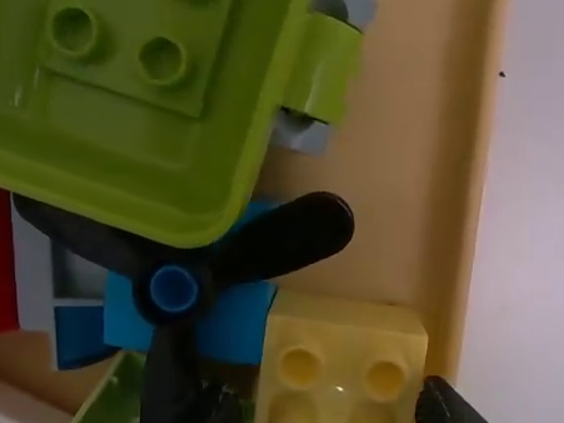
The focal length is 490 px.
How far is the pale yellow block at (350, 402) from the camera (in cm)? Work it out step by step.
True span: about 3.1 cm
Opposite edges: (256, 388), (413, 412)
Apparent span = sqrt((413 - 256)^2 + (412 - 388)^2) = 159 px
Depth = focal length * true span / apparent span = 490 * 3.1 / 159 = 9.6 cm
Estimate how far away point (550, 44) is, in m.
0.104
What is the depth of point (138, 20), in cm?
8.1
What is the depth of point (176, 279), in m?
0.079
